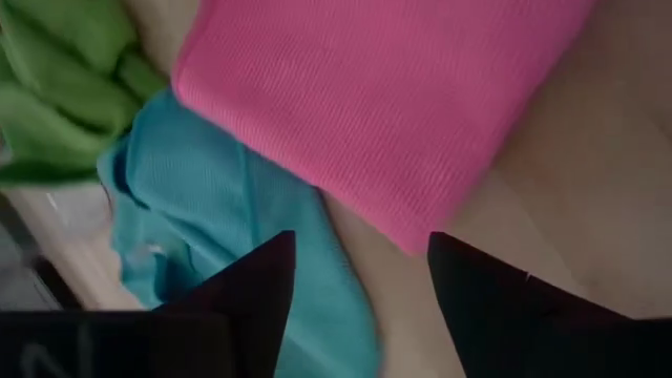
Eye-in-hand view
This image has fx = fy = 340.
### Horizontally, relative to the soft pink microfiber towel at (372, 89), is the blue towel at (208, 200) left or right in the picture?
Left

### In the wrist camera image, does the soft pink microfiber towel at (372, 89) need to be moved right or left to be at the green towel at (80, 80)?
Left

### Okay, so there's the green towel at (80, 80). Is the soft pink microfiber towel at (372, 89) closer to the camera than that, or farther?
Closer

